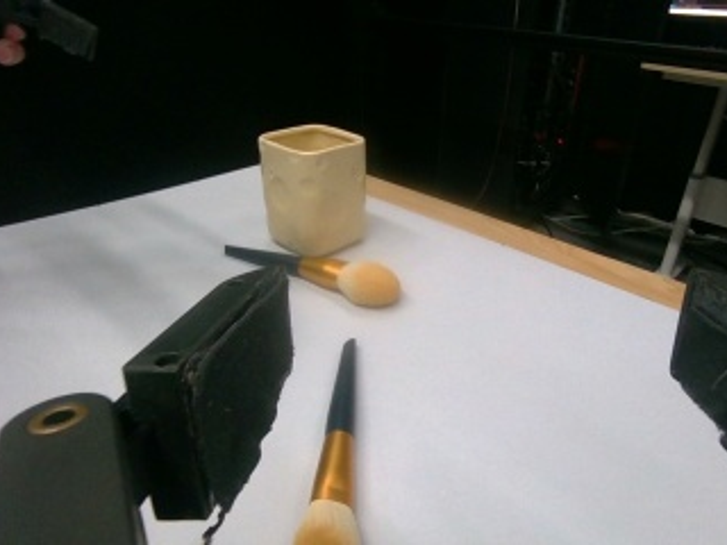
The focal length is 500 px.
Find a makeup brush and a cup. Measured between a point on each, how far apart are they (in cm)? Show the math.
Makeup brush: pixel (364, 280), depth ≈ 41.2 cm
Cup: pixel (301, 182), depth ≈ 44.2 cm
Offset across the image ≈ 10.6 cm
Depth offset = 44.2 − 41.2 = 3.0 cm
Total distance = √(offset across the image² + depth offset²) = √(10.6² + 3.0²) = 11.0 cm
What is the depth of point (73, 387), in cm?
32.1
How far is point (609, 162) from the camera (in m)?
1.97
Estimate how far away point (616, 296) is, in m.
0.46
